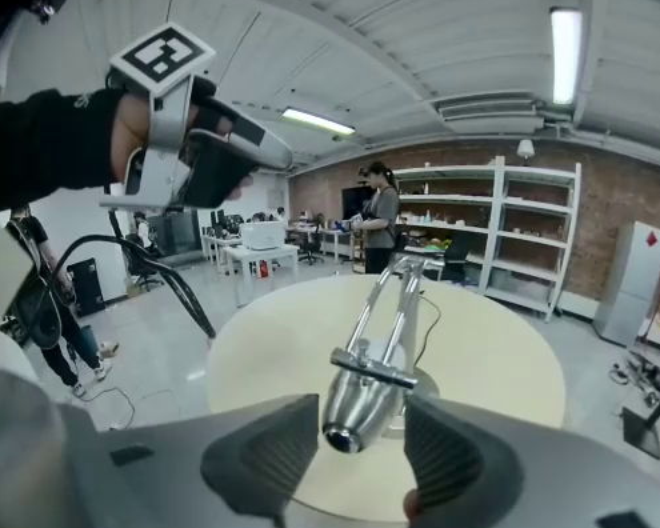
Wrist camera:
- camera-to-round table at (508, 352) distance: 0.35 meters
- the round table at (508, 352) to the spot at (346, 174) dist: 4.86 meters
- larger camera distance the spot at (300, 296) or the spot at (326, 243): the spot at (326, 243)
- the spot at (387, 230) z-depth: 1.78 meters
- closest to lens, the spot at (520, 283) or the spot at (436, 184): the spot at (520, 283)
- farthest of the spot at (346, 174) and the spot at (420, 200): the spot at (346, 174)
